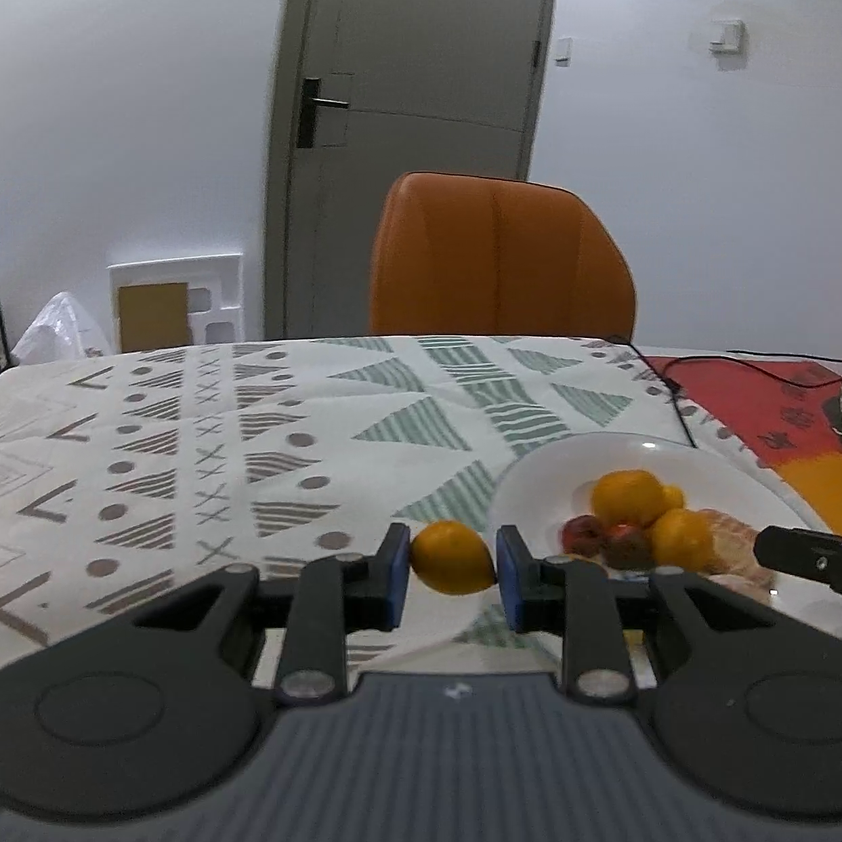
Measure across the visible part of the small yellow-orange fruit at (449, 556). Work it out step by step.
Actual span: about 2.2 cm
Opposite edges: (442, 520), (458, 595)
Apparent span = sqrt((458 - 442)^2 + (595 - 520)^2) = 77 px
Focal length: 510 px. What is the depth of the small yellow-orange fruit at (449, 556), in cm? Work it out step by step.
Depth = focal length * actual span / apparent span = 510 * 2.2 / 77 = 14.6 cm
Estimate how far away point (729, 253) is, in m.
0.93
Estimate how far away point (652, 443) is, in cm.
31.2
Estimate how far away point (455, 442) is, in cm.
34.8
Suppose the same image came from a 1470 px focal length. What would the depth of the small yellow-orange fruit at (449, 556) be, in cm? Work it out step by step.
Depth = focal length * actual span / apparent span = 1470 * 2.2 / 77 = 42.0 cm
